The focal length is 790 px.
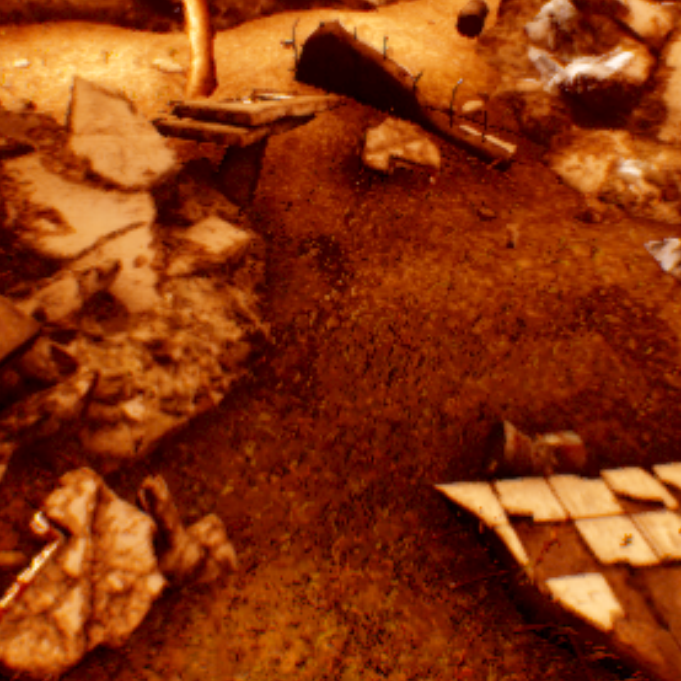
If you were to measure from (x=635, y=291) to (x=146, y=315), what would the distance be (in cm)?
606

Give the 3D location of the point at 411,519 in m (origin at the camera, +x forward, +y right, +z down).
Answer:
(7.63, 0.68, 1.56)

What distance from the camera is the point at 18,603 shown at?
5.31 metres

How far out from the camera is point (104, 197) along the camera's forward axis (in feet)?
28.4

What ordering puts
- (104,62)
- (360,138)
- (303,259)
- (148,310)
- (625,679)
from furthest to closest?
(104,62), (360,138), (303,259), (148,310), (625,679)

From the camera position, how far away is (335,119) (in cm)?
1136

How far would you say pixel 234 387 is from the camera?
27.6 ft

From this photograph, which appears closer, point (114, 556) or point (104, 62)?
point (114, 556)

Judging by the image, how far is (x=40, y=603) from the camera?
17.5 feet

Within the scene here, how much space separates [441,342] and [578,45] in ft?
25.4

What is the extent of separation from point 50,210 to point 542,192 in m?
6.90

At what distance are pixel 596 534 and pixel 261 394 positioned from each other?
3469 millimetres

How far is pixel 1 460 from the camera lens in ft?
21.4

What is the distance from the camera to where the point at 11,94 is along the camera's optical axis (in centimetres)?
1129

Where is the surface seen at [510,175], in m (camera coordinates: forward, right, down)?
(11.52, 2.58, -2.53)

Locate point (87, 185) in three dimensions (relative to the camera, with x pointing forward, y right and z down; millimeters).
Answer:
(8722, -2803, -1774)

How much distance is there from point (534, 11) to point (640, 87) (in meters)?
3.21

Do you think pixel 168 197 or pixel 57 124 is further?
pixel 57 124

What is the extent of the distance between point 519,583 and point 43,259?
5.47 metres

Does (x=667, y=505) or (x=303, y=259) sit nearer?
(x=667, y=505)

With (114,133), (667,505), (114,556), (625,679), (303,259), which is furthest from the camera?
(303,259)

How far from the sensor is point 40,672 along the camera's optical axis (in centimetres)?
526

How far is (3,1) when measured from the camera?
12.4 m
